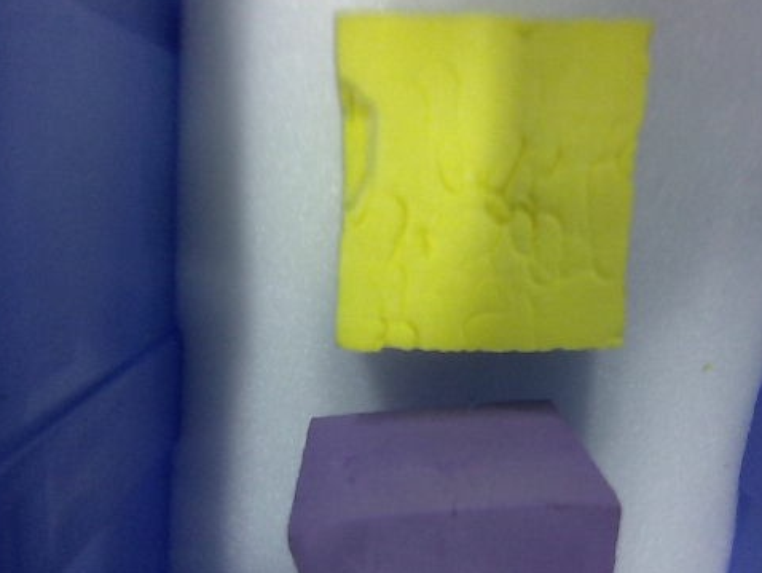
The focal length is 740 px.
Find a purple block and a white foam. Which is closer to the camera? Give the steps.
Purple block: pixel (455, 532), depth ≈ 12.4 cm
White foam: pixel (746, 47), depth ≈ 19.8 cm
Depths: 12.4 < 19.8
Answer: purple block
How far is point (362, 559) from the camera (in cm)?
12.4
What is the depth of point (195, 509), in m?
0.225
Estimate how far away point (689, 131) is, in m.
0.202
